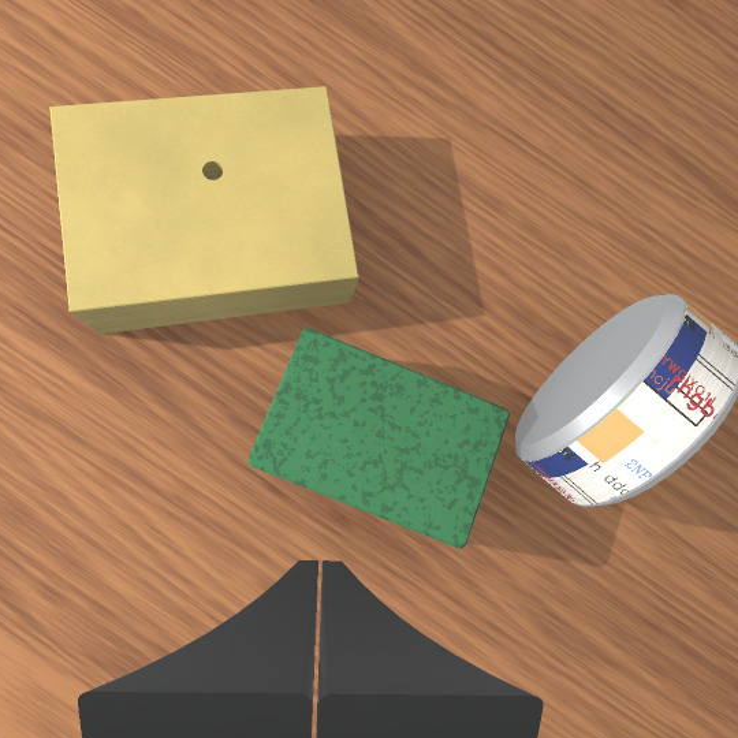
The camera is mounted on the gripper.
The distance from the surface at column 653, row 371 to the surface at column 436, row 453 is 7.9 cm.
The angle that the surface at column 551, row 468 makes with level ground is 81 degrees.
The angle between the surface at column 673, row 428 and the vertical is 69 degrees.
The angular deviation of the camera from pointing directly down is 13 degrees.
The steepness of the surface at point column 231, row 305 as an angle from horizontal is 90 degrees.
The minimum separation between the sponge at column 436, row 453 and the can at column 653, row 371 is 0.9 cm.
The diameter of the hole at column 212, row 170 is 0.8 cm.
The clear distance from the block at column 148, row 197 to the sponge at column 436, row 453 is 1.9 cm.
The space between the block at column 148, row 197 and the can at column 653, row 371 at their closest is 9.2 cm.
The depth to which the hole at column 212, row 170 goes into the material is 1.3 cm.
